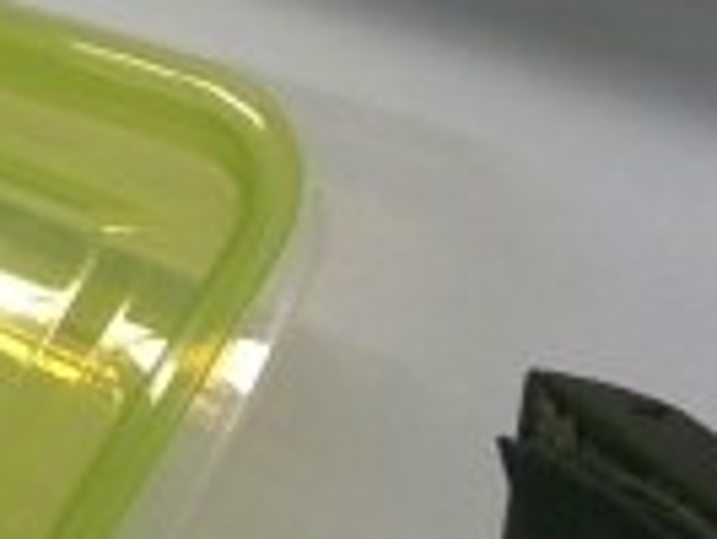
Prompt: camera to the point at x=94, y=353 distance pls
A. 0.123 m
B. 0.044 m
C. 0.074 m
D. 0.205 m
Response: D

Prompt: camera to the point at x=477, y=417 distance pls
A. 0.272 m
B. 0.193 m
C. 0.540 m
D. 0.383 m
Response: B

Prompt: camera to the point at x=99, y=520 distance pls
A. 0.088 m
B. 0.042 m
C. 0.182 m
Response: C

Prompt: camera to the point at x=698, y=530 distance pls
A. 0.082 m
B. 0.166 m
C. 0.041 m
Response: A

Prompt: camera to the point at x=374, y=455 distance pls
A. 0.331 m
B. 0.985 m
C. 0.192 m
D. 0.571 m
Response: C

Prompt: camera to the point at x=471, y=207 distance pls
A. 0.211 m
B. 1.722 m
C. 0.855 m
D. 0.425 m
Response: A

